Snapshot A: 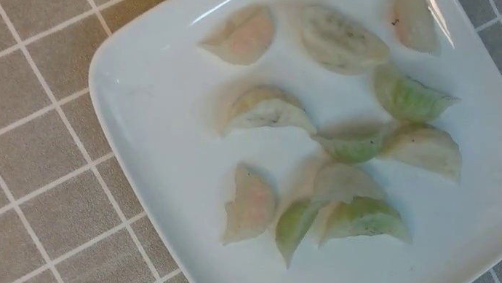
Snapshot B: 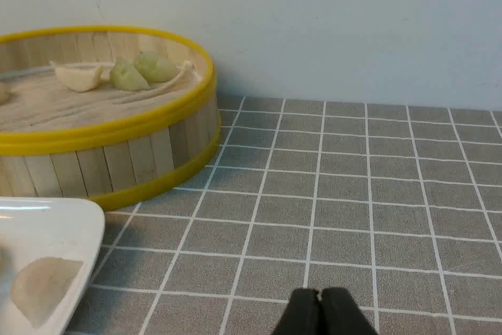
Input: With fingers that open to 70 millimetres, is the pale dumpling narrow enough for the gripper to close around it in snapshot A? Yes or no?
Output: Yes
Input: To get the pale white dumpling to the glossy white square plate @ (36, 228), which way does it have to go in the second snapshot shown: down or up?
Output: up
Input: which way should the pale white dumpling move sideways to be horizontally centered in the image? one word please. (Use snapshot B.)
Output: right
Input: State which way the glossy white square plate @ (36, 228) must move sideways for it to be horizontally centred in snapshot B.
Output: right
